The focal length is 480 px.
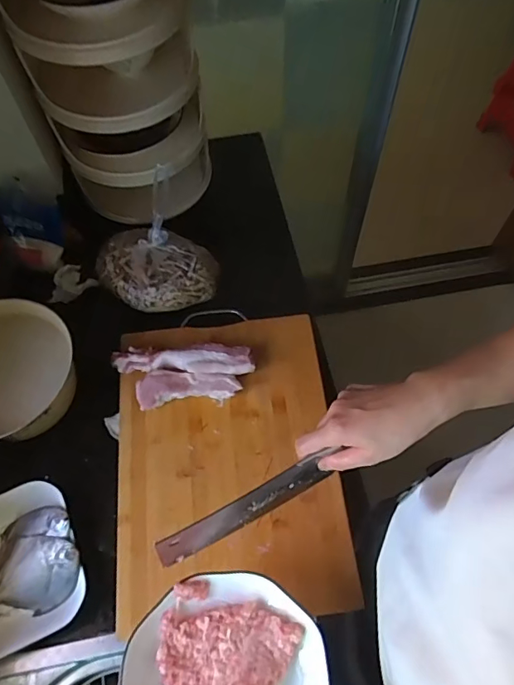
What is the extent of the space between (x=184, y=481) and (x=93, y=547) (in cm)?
17.6

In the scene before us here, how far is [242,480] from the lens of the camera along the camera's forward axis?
63.5 centimetres

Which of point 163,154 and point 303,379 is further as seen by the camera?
point 163,154

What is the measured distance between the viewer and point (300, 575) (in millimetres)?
585

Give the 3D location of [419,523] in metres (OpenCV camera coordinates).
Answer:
(0.147, 0.164, 0.437)

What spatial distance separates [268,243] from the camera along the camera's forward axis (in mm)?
1271

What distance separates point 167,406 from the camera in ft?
2.235

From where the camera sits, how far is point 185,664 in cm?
46.7

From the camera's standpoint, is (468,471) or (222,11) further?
(222,11)

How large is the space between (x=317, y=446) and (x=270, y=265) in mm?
924

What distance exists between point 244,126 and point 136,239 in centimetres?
42.6

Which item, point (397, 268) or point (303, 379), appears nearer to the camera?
point (303, 379)

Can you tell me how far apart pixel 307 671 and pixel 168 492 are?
0.836ft

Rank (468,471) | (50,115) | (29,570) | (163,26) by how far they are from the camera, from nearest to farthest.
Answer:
(468,471), (29,570), (163,26), (50,115)

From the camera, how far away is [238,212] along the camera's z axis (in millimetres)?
1178

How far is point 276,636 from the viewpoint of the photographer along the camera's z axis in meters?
0.481

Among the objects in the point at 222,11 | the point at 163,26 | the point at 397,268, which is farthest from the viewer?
the point at 397,268

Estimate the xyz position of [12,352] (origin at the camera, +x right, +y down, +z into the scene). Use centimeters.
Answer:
(-33.9, 1.3, 67.0)

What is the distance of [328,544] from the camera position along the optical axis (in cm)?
60.3

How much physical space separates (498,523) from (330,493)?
32.5 centimetres

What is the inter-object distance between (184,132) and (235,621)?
70.2cm

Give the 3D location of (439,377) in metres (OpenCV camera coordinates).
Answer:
(0.165, 0.032, 0.439)

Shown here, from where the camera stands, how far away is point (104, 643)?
1.876ft
